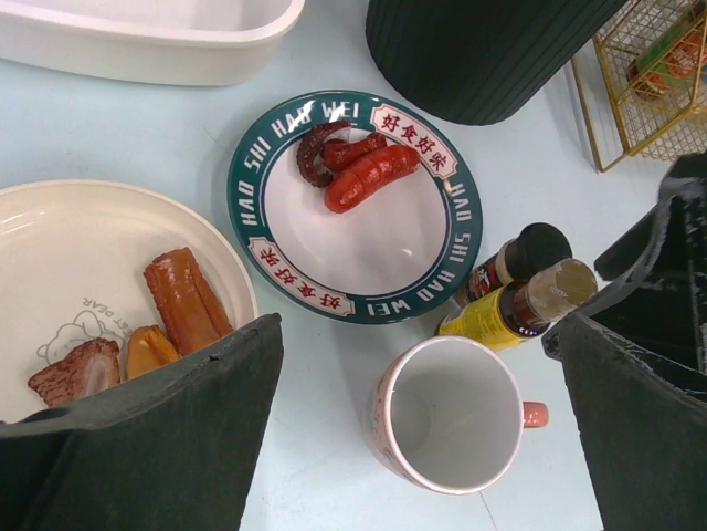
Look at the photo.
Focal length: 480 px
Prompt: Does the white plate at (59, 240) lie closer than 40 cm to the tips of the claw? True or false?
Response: True.

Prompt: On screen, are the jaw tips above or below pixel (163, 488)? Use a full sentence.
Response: In the frame, the jaw tips are above pixel (163, 488).

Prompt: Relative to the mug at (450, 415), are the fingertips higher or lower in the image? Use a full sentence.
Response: The fingertips are higher in the image.

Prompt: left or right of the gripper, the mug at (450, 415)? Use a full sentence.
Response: To center on the mug at (450, 415), the arm must translate right.

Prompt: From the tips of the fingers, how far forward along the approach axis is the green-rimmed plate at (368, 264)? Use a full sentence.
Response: Along where the gripper points, the separation between its tips and the green-rimmed plate at (368, 264) is 15.7 cm.

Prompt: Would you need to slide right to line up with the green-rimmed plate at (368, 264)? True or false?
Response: False.

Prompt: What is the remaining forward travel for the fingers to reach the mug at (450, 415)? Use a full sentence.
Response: Along the tool axis, the mug at (450, 415) sits beyond the tool tip by 4.7 cm.

